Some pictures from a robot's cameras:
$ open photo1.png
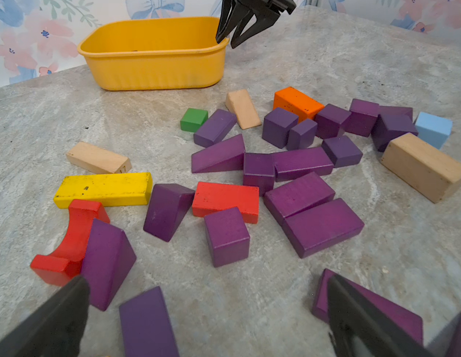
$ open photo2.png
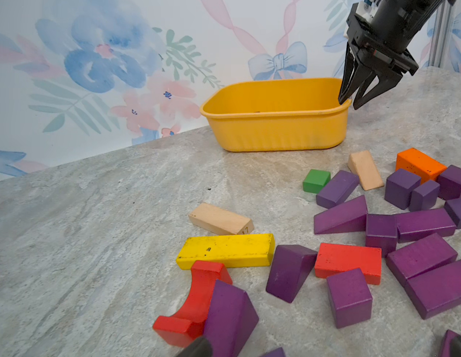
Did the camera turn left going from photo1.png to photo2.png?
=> yes
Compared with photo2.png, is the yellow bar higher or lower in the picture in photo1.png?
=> higher
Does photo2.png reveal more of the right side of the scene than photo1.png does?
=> no
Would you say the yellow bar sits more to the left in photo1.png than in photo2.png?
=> yes
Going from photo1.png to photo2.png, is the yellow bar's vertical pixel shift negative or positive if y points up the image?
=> negative
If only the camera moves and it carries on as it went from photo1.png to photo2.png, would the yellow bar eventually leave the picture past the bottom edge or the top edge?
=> the bottom edge
